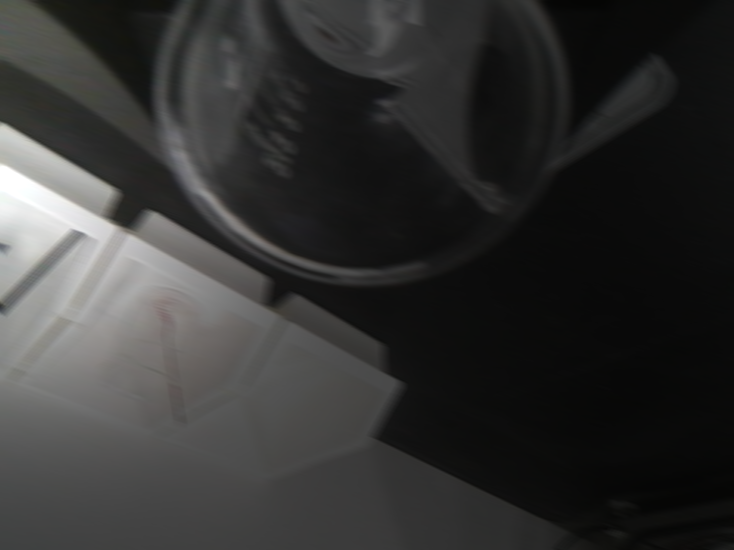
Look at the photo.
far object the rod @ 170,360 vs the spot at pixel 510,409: spot at pixel 510,409
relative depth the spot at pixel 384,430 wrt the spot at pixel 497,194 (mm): 781
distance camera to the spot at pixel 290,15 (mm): 110
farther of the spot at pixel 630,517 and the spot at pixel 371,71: spot at pixel 630,517
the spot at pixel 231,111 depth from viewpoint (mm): 98
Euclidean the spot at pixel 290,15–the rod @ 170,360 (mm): 549
